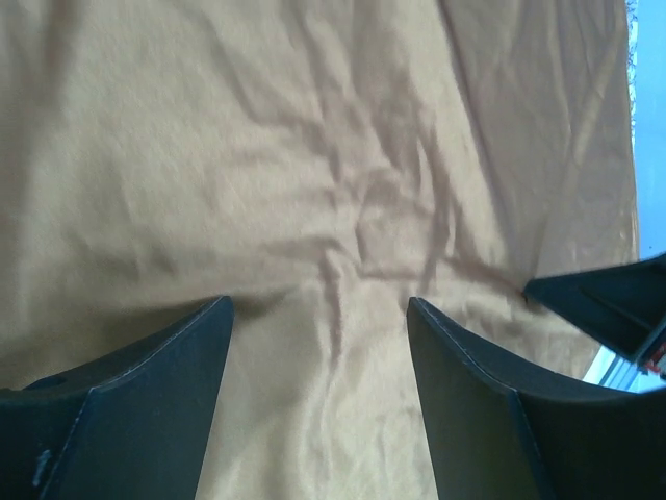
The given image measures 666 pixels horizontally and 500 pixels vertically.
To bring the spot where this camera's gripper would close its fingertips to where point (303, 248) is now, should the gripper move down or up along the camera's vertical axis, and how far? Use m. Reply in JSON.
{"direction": "up", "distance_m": 0.021}

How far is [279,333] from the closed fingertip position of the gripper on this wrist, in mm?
32

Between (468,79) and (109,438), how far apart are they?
0.226 metres

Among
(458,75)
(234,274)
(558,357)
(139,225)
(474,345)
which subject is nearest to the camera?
(474,345)

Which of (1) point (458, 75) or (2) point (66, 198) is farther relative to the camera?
(1) point (458, 75)

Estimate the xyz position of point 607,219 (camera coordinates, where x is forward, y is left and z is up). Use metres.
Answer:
(0.393, -0.265, 0.035)

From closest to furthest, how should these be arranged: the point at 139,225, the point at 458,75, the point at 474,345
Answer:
the point at 474,345 → the point at 139,225 → the point at 458,75

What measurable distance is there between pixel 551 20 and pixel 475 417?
0.283 m

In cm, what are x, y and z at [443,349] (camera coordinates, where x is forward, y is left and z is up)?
(10.2, -2.7, -2.4)

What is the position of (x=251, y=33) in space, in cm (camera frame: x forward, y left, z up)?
(14.0, 2.9, 7.7)

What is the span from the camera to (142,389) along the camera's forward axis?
3.24 inches

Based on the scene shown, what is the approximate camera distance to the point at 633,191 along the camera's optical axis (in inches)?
16.87

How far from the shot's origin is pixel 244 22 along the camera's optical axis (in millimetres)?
138

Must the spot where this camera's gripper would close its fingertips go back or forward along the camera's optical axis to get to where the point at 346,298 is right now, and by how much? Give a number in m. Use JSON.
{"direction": "forward", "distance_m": 0.043}

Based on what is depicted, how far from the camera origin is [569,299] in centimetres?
27.7

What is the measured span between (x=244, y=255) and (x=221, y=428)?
70 mm

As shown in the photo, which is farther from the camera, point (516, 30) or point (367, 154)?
point (516, 30)

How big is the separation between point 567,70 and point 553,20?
0.040 m

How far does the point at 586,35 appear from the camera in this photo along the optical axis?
29.7cm

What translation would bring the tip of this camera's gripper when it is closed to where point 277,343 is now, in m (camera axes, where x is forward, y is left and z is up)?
(0.022, 0.018, -0.018)

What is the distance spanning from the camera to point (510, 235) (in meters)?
0.279

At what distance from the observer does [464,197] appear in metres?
0.237

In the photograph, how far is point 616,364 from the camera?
0.514 m

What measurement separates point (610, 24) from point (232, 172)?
342 millimetres

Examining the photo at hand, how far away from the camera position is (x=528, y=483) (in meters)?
0.064

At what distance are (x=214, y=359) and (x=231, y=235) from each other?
0.148ft
